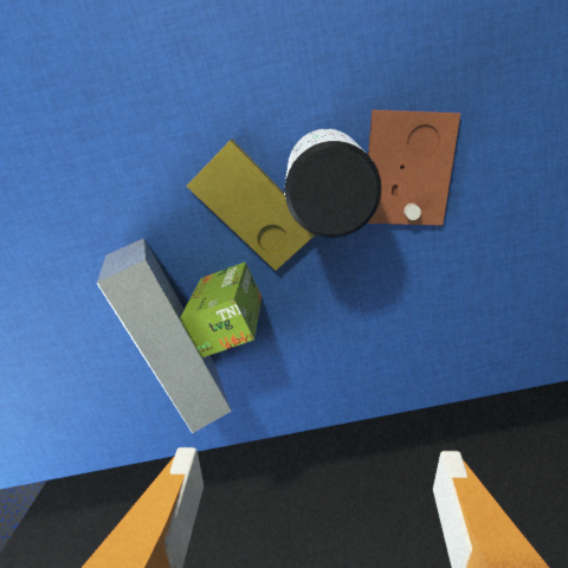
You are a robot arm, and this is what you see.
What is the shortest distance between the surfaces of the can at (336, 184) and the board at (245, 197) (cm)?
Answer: About 0.9 cm.
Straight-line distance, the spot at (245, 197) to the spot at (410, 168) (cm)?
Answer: About 16.2 cm.
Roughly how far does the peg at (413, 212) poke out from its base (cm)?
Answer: About 1.1 cm.
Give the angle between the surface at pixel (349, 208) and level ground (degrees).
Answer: About 0°.
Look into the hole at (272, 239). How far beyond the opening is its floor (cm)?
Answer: About 0.6 cm.
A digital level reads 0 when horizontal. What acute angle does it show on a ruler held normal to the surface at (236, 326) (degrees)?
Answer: About 90°.
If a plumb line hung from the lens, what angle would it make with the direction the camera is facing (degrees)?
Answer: About 24°.
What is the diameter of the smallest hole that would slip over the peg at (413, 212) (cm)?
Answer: About 1.4 cm.
